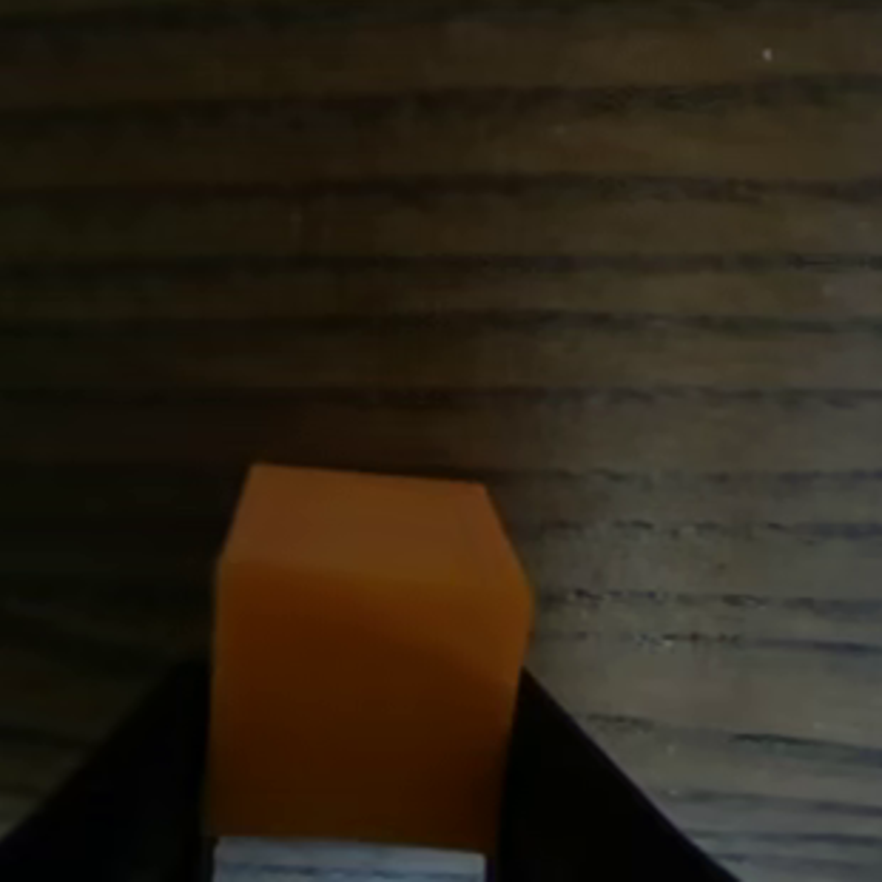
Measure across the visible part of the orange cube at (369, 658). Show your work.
Real size ≈ 2.5 cm
Opposite edges: (215, 648), (519, 668)
Size in the image = sqrt((519 - 215)^2 + (668 - 648)^2) = 305 px
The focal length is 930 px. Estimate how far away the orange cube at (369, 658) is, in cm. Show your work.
Distance from the camera = focal length * real size / size in the image = 930 * 2.5 / 305 = 7.6 cm
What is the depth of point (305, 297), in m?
0.096
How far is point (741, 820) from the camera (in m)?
0.110
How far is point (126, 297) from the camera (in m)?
0.096
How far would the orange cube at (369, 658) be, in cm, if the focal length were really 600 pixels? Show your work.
Distance from the camera = focal length * real size / size in the image = 600 * 2.5 / 305 = 4.9 cm
